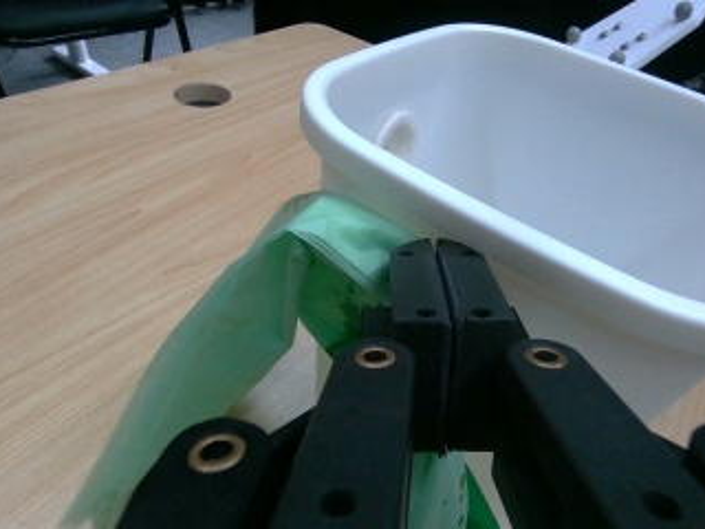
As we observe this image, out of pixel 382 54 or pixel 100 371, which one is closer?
pixel 382 54

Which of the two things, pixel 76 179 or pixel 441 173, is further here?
pixel 76 179

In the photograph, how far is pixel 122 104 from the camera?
1.372ft

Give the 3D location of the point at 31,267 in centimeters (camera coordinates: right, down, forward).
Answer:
(-17.7, 0.2, 27.7)

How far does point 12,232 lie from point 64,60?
6.052 feet

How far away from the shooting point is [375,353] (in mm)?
72

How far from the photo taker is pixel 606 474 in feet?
0.159

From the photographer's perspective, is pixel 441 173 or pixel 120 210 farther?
pixel 120 210

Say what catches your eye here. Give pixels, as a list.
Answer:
- green plastic bag [252, 331]

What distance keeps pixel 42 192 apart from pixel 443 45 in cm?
28.3

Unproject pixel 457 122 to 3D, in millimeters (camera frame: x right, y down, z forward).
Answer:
(42, -56, 187)

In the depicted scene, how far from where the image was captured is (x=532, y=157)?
18.9cm

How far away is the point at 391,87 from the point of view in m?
0.152

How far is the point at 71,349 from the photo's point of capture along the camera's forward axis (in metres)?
0.241

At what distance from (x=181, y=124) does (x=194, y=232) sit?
14.0 centimetres

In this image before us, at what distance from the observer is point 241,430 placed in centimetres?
6.1

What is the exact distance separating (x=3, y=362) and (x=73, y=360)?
0.097 ft

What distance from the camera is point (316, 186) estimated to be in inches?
14.20
